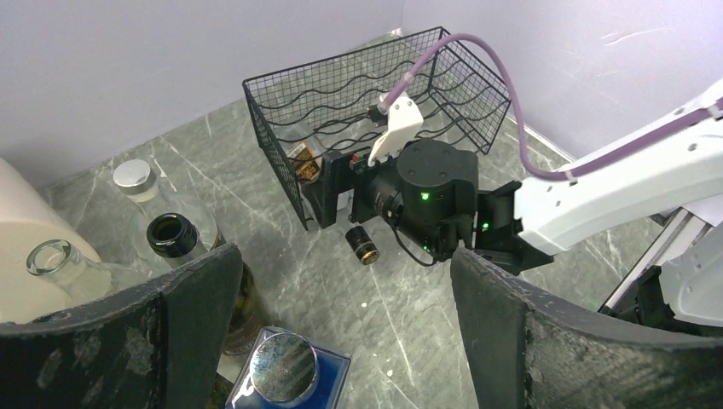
[request] Sweeping a vertical line from the image's left edge toward its right, would it reach the blue boxed bottle @ (292, 377) before the dark bottle @ (171, 233)?
[reply] No
[request] After mirroring the image left-to-right, on which side of the gripper, left or right, would the dark bottle @ (171, 233) sit?
[reply] Right
